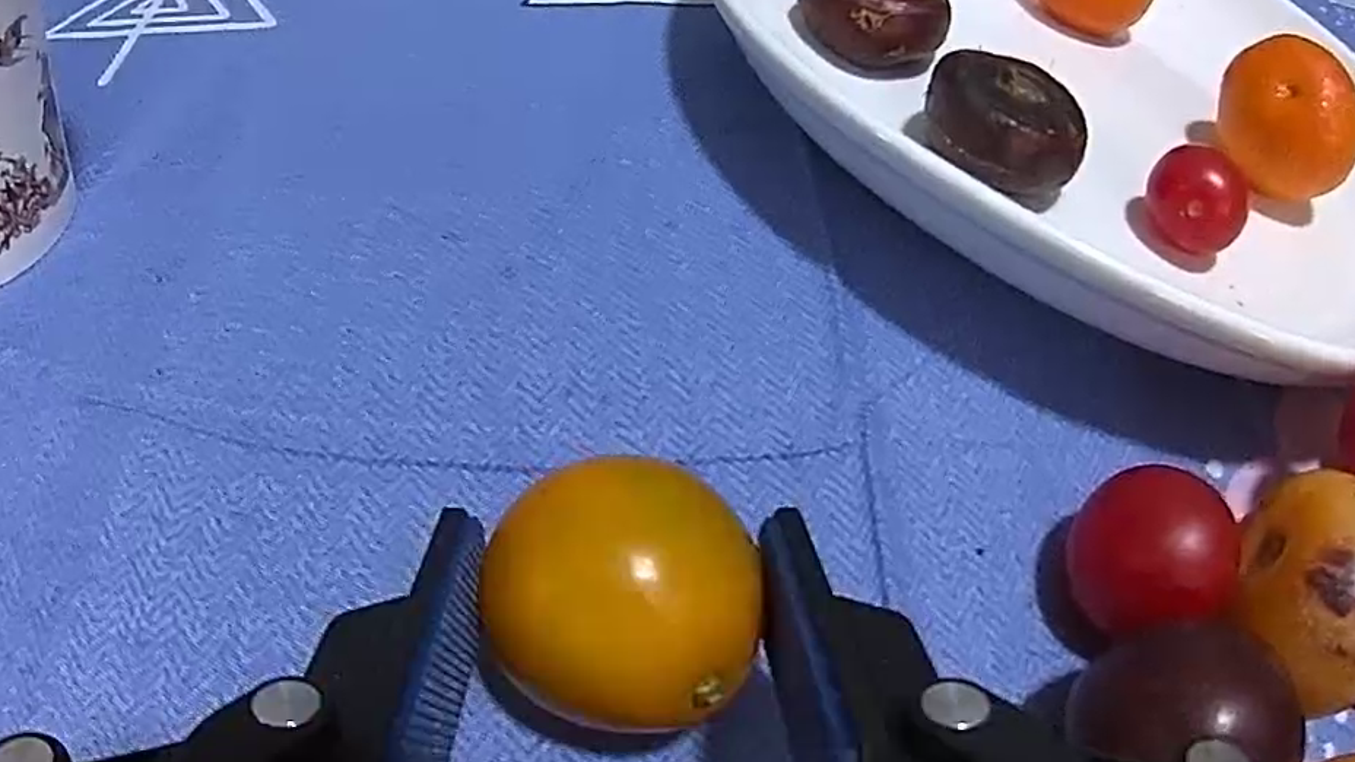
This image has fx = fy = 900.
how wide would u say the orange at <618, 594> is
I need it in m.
~0.035 m
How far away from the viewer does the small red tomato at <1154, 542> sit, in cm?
~11.8 cm
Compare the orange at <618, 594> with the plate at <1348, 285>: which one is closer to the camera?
the orange
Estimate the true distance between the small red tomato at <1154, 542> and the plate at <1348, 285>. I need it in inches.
~5.8 in
